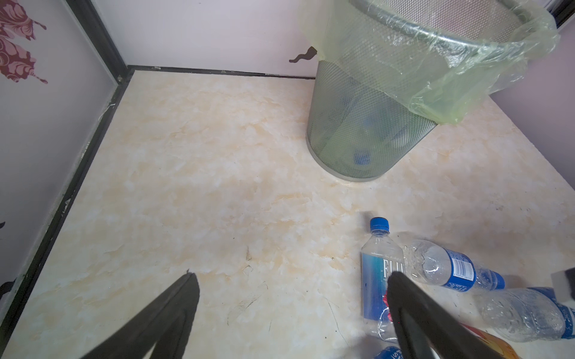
Input: If someone wants to set a spoon beside the blue-labelled bottle at (382, 253) on the same side as the gripper, which side, left or right, in the camera's view should they use?
Output: left
Input: Sharing only one half of the picture, right or left, which half would mostly show the blue-labelled bottle at (382, 253)?
Output: right
